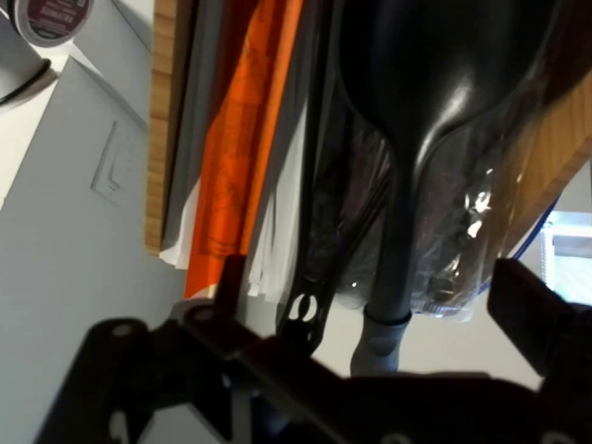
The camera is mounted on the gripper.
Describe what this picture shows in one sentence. A close-up view from above a black gripper shows a dark spoon-like utensil, black tongs, an orange packet and clear plastic packaging packed together between wooden edges.
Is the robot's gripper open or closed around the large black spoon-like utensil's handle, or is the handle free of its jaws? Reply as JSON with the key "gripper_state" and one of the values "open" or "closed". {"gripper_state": "open"}
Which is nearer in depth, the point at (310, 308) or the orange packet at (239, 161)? the orange packet
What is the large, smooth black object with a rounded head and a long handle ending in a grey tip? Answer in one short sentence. It is a large spoon or ladle-like kitchen utensil.
